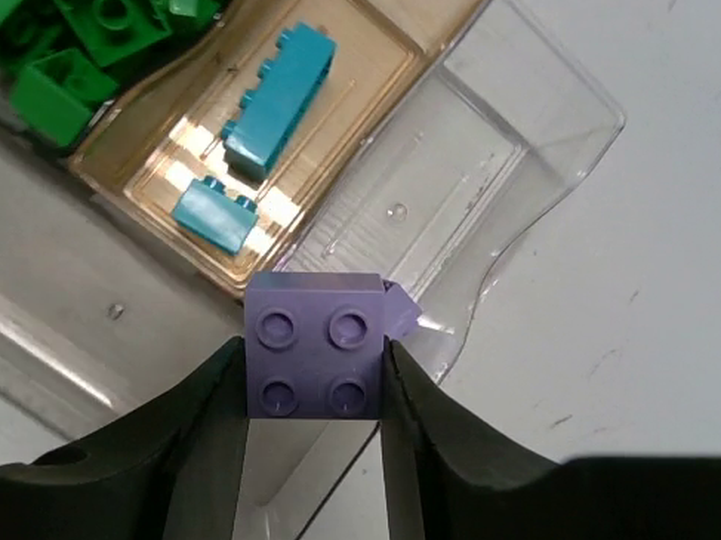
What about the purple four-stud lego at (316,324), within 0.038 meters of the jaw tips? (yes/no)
Yes
